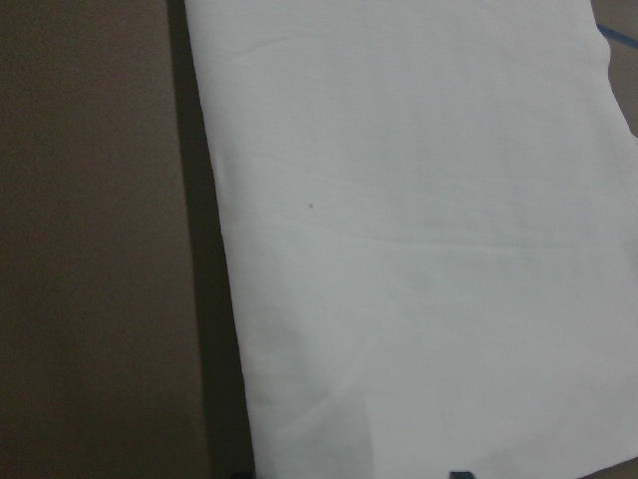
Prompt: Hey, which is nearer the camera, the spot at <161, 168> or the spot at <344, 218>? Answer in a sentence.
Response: When the spot at <161, 168> and the spot at <344, 218> are compared by distance to the camera, the closer is the spot at <161, 168>.

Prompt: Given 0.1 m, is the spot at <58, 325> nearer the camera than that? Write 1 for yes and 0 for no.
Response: 0

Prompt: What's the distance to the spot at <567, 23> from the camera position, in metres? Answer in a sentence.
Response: Measured from the camera, the spot at <567, 23> is 0.345 m away.

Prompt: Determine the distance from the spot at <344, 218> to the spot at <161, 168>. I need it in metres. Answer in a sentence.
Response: Between the spot at <344, 218> and the spot at <161, 168>, the distance is 0.079 m.

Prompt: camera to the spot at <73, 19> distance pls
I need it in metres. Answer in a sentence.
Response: The spot at <73, 19> lies at roughly 0.166 m from the camera.

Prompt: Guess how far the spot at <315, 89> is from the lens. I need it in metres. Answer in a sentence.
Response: Along the camera's viewing axis, the spot at <315, 89> is 0.214 m out.

